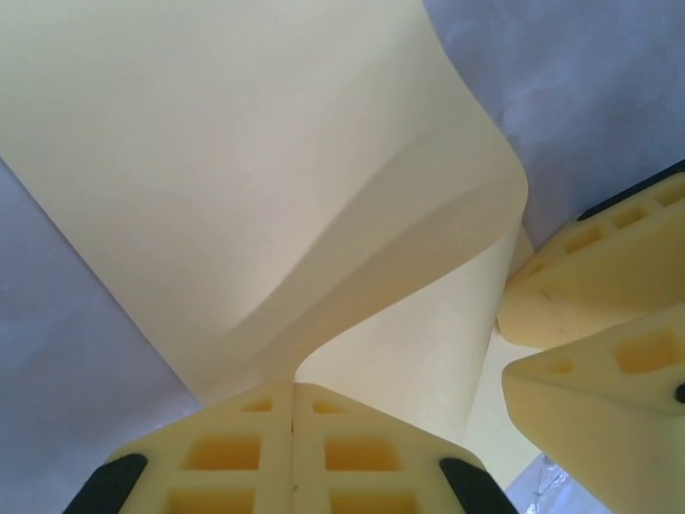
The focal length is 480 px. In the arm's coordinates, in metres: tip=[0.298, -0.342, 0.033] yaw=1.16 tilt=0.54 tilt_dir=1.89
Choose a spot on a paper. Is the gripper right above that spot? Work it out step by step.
Paper: pixel (243, 123)
Where the gripper would land: (263, 375)
Offset right in the image ≈ -0.005 m
Offset up in the image ≈ 0.056 m
Image right, in the arm's axes = (cos(yaw), sin(yaw)) = (cos(1.16), sin(1.16)) = (0.399, 0.917)
Image up, in the arm's axes = (-sin(yaw), cos(yaw)) = (-0.917, 0.399)
Move = offset right * image right + offset up * image up = -0.005 * (0.399, 0.917) + 0.056 * (-0.917, 0.399) = (-0.053, 0.018) m
Target = tip + move = (0.298, -0.342) + (-0.053, 0.018) = (0.245, -0.324) m
Distance to move = sqrt((-0.053)^2 + 0.018^2) = 0.056 m
Lined up (within 0.02 m)? 0.056 >= 0.02, so no
